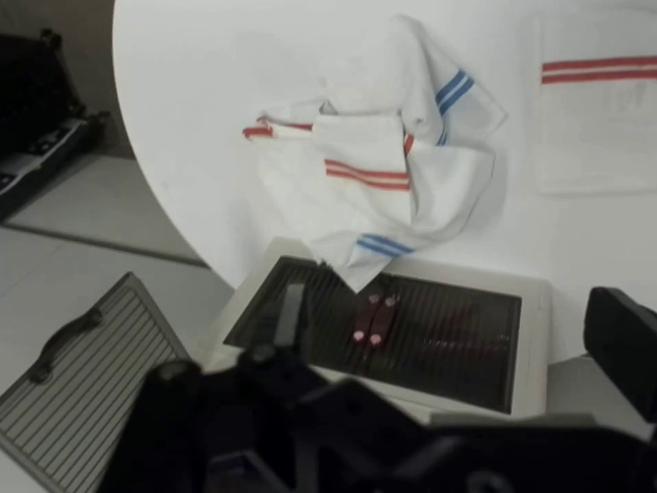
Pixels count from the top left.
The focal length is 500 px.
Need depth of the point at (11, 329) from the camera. 124.1 centimetres
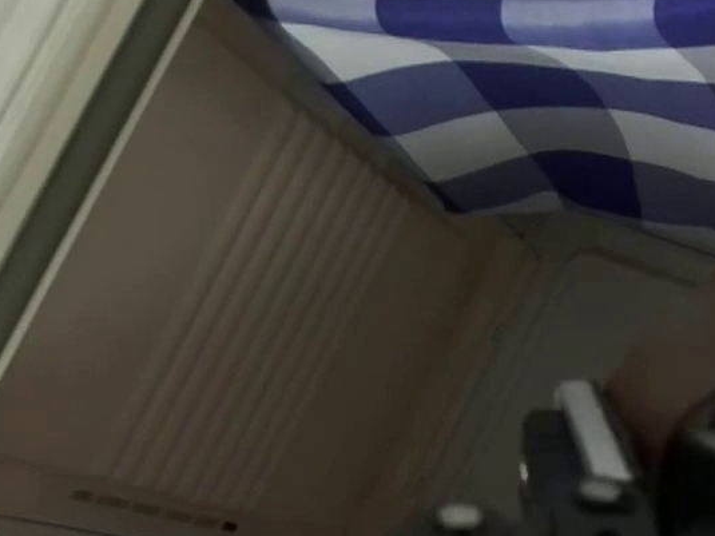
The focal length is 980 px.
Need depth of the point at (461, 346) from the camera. 51.2 centimetres
